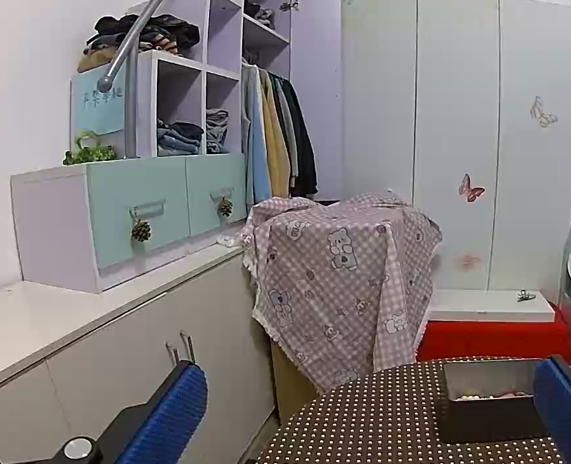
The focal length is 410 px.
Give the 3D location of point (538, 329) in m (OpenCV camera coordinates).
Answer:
(1.025, 0.404, 1.415)

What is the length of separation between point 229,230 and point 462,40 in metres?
1.364

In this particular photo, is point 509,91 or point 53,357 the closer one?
point 53,357

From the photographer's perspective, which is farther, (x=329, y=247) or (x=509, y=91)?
(x=509, y=91)

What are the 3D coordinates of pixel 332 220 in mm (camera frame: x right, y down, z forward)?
(156, -40, 1356)

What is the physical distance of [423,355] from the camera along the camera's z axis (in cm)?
161.9

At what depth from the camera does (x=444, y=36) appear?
1.675 metres

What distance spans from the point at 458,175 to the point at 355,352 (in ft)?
3.312

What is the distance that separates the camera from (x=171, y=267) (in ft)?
3.545

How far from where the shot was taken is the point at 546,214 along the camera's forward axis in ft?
5.384

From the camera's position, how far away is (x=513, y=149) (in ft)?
5.420

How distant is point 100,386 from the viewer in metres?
0.723

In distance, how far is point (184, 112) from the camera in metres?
1.279

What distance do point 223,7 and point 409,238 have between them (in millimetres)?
1147

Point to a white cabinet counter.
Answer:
(2, 322)

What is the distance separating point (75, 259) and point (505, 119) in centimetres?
178.5

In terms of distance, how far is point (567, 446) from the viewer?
0.074m

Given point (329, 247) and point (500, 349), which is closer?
point (329, 247)
